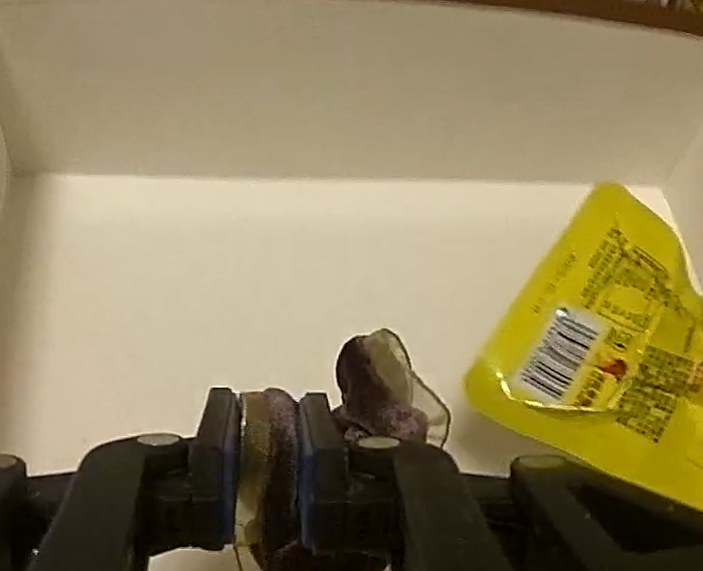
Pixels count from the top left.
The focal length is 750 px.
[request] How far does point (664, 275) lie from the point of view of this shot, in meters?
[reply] 0.206m.
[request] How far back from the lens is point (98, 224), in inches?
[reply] 12.8in.
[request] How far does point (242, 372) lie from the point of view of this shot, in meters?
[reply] 0.299m.
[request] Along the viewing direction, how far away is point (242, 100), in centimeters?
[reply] 30.9cm.
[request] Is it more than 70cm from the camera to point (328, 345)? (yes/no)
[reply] No.
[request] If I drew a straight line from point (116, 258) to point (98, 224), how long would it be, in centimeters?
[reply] 2.1cm.
